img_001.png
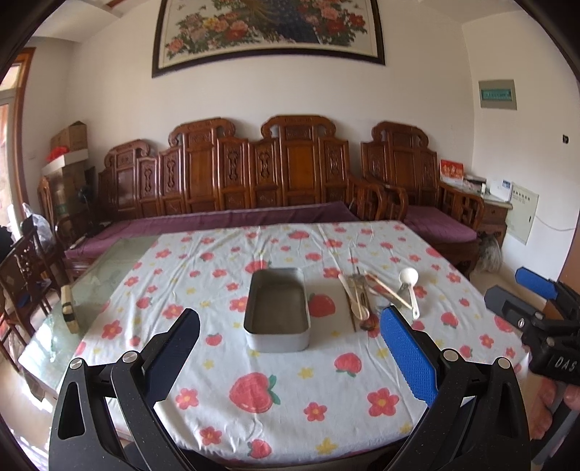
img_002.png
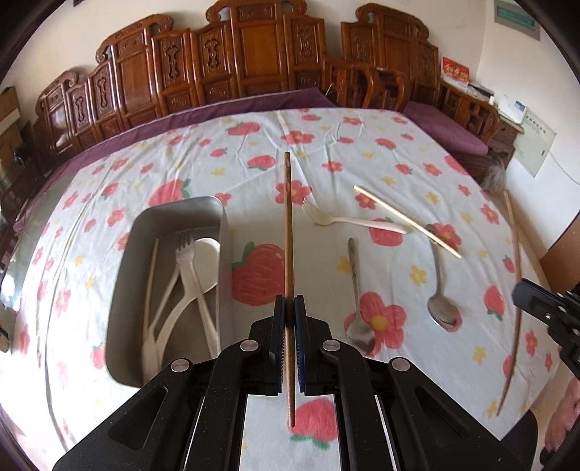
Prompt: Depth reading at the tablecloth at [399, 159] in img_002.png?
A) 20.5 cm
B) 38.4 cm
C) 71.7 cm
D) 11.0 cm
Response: B

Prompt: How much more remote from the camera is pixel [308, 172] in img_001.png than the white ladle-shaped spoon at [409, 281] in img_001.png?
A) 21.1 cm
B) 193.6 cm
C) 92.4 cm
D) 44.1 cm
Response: C

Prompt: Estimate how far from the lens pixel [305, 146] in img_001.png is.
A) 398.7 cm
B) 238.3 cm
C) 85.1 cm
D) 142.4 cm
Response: D

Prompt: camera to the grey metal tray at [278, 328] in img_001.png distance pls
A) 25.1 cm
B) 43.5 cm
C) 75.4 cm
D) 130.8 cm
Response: B

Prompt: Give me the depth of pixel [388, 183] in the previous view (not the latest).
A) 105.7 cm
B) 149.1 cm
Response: B

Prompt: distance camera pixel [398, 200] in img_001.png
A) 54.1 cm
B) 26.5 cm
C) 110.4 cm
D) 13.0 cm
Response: C

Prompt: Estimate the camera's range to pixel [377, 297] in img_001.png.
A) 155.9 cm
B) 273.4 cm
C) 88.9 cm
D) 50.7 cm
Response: D

